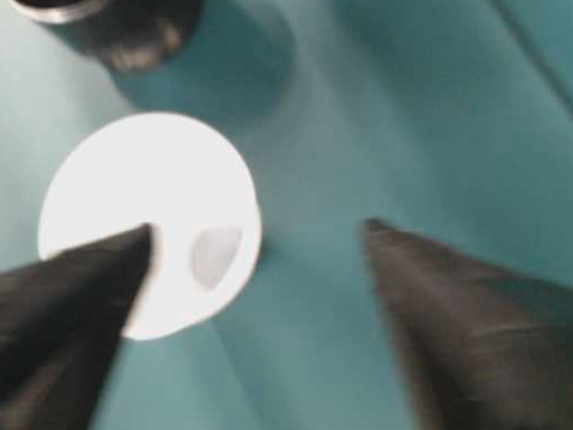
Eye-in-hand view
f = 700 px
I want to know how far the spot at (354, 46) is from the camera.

The range from the camera to the spot at (354, 46) is 31.0 cm.

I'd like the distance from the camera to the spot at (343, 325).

The range from the camera to the spot at (343, 325) is 28.3 cm.

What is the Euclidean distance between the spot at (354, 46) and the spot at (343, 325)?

The 3D distance between the spot at (354, 46) and the spot at (343, 325) comes to 12.2 cm.

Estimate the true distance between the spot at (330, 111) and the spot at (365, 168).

The straight-line distance between the spot at (330, 111) and the spot at (365, 168) is 3.1 cm.

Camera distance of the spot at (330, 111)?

The spot at (330, 111) lies at roughly 30.6 cm from the camera.

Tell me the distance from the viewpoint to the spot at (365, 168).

Seen from the camera, the spot at (365, 168) lies at a depth of 29.5 cm.

